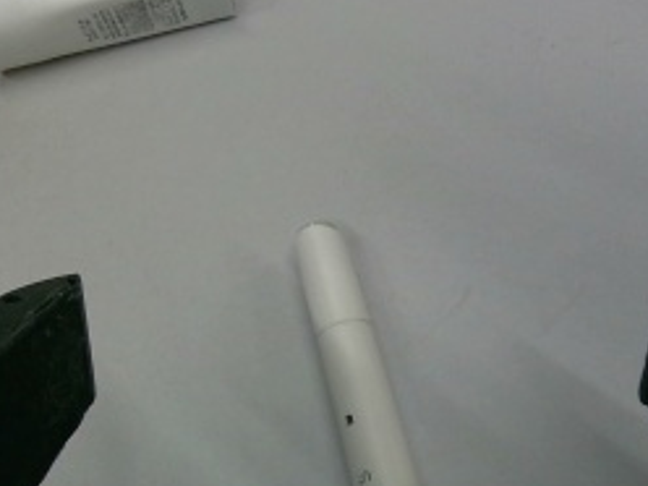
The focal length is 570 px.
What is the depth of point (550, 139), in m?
0.15
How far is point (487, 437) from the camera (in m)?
0.12
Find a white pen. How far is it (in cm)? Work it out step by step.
Location: (361, 411)
Edges: (332, 409), (390, 391)
Size in pixels = sqrt((390 - 332)**2 + (409 - 391)**2) = 61 px
Physical size ~ 1.2 cm
Depth = focal length * physical size / size in pixels = 570 * 1.2 / 61 = 11.2 cm
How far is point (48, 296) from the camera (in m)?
0.08
